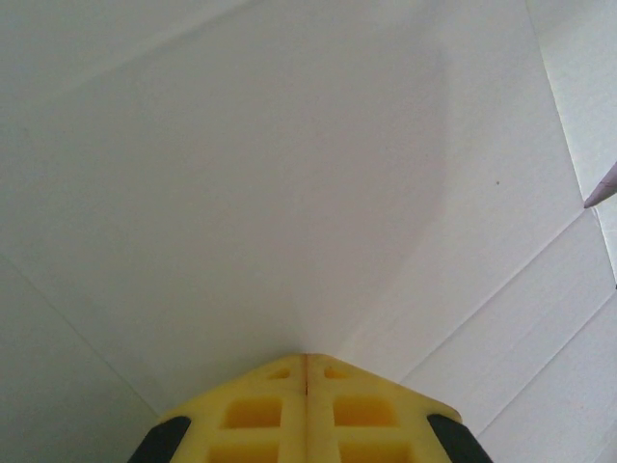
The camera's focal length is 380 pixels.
| sensor-to-surface at (239, 52) distance (cm) | 7.8 |
| real distance the surface at (524, 162) to the surface at (239, 52) (cm) | 9.0 |
| the surface at (147, 50) observed depth (cm) | 7.1 |
| the surface at (99, 111) camera range (cm) | 7.0 |
| the surface at (99, 111) ↔ the surface at (28, 135) distance (cm) | 1.3 |
